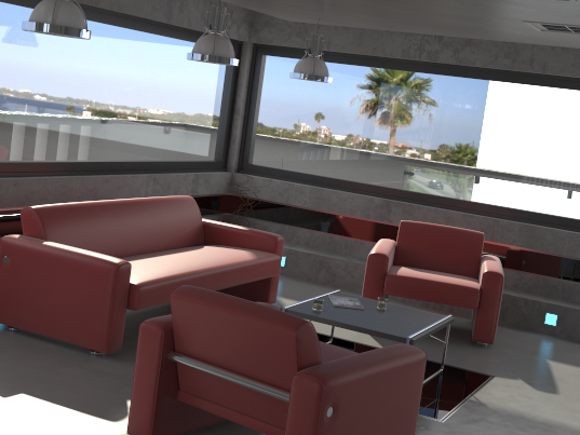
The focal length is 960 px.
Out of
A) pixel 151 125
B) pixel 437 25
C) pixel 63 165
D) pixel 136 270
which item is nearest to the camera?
pixel 136 270

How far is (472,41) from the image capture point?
9705 mm

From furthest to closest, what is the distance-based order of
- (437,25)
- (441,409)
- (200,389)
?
(437,25) → (441,409) → (200,389)

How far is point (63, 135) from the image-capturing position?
27.4 feet

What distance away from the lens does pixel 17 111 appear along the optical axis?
778 cm

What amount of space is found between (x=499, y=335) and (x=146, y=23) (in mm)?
4422

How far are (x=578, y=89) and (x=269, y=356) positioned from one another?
599 cm

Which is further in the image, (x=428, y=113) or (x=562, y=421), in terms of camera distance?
(x=428, y=113)

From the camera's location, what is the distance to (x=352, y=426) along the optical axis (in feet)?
15.0

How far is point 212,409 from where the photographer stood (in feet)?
16.2

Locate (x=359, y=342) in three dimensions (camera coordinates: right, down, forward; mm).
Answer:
(563, 1021, 7855)

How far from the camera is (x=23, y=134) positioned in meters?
7.89

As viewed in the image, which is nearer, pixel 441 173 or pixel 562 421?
pixel 562 421

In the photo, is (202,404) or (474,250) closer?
(202,404)

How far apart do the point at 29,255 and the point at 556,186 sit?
213 inches

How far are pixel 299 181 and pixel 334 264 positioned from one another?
1171 mm

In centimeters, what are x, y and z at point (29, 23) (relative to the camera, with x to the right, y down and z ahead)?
(-146, -109, 530)

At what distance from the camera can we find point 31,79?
7862 mm

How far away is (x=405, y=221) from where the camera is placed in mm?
9192

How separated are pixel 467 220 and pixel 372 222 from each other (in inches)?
40.6

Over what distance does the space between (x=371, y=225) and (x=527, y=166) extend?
5.70 feet

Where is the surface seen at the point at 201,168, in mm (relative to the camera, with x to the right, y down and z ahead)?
(-974, -535, 10503)

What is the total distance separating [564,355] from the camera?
8399mm
